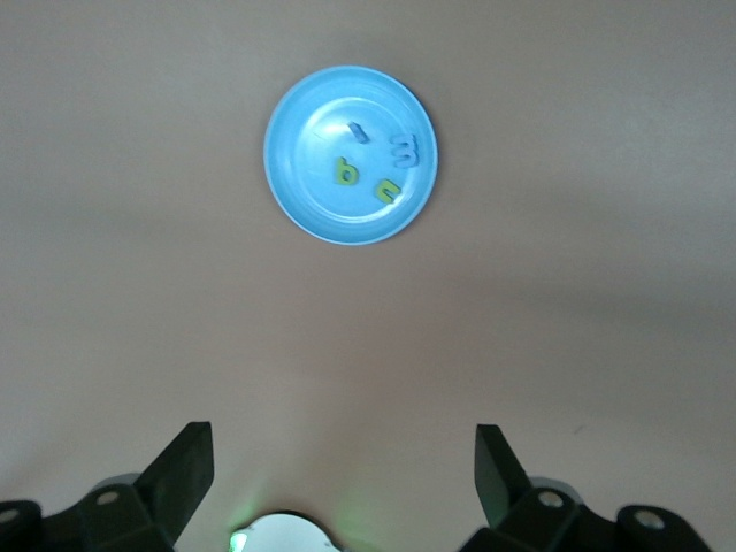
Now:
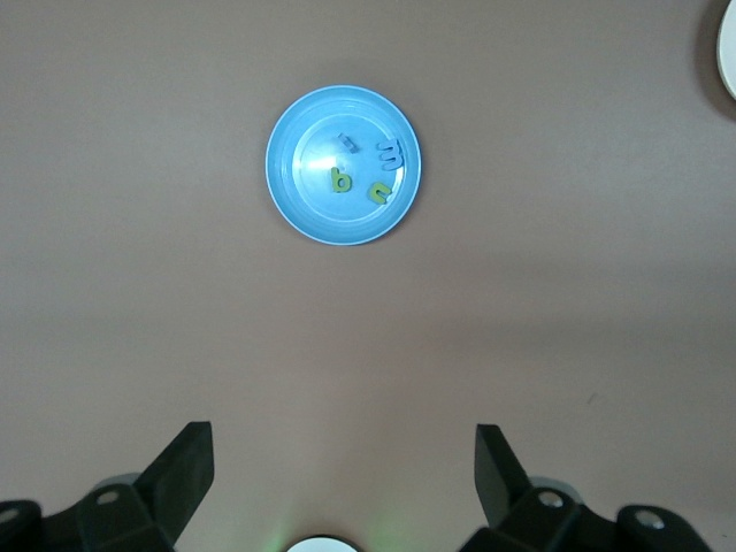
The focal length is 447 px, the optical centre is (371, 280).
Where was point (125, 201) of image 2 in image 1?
[114, 163]
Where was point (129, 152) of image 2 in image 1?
[120, 110]
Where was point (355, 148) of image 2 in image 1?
[366, 139]
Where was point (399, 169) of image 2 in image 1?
[412, 168]
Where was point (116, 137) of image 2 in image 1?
[107, 91]
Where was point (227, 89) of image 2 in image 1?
[231, 51]
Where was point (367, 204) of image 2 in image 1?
[372, 201]
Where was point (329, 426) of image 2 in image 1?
[307, 417]
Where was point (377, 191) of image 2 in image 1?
[385, 189]
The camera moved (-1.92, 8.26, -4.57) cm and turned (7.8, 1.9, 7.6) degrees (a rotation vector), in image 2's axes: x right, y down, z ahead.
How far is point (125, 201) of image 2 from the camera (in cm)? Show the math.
Match in image 1: (114, 163)
Lens distortion: small
Corrected for the turn = (114, 163) rotated by (-7.8, -1.9, -7.6) degrees = (90, 260)
Parallax in y = 260 - 201 = 59 px
Pixels from centre = 260 - 280 = -20 px
Depth = (focal length * move down - pixels from centre * move ahead) / parallax = (447 * 8.26 - (-20) * (-4.57)) / 59 = (3692.22 - 91.4) / 59 = 3600.82 / 59 = 61.0 cm
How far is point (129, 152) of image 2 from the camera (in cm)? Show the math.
Match in image 1: (120, 110)
Lens distortion: small
Corrected for the turn = (120, 110) rotated by (-7.8, -1.9, -7.6) degrees = (94, 208)
Parallax in y = 208 - 152 = 56 px
Pixels from centre = 208 - 280 = -72 px
Depth = (focal length * move down - pixels from centre * move ahead) / parallax = (447 * 8.26 - (-72) * (-4.57)) / 56 = (3692.22 - 329.04) / 56 = 3363.18 / 56 = 60.1 cm
